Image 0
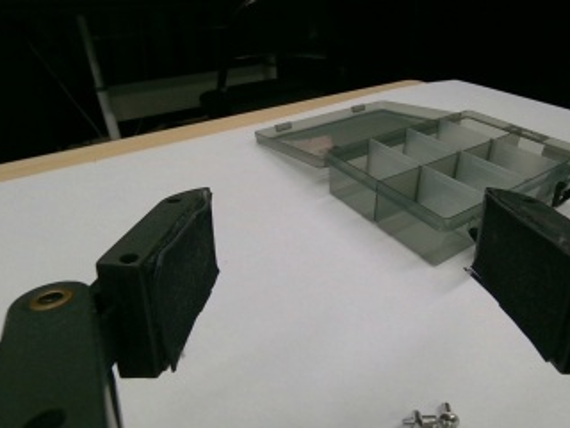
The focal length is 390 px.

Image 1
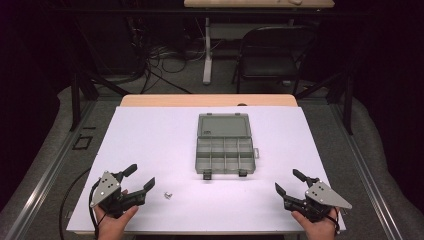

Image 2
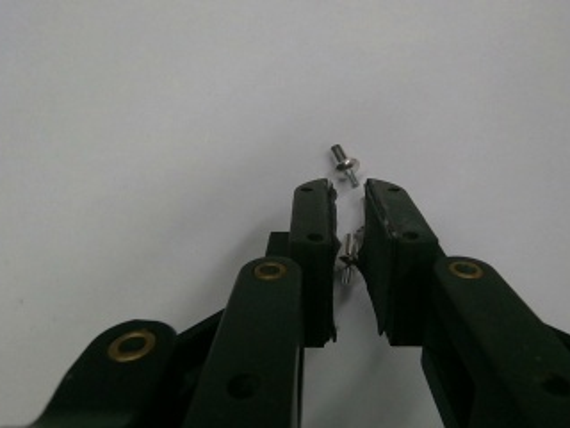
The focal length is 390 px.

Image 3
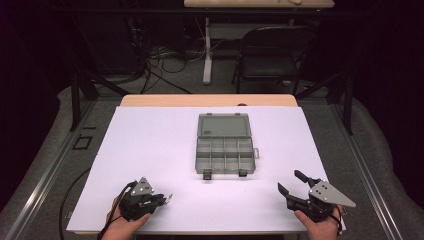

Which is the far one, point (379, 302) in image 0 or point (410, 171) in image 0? The farther one is point (410, 171) in image 0.
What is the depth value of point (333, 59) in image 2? It's roughly 15cm from the lens.
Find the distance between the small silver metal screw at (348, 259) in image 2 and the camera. The depth is 11cm.
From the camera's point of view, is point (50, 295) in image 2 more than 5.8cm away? yes
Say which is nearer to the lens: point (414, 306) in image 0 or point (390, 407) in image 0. Pretty sure it's point (390, 407) in image 0.
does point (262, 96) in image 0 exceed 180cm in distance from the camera no
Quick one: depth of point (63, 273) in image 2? Somewhere near 12cm.
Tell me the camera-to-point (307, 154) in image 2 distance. It's 13cm away.
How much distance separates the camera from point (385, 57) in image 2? About 15cm from the camera.
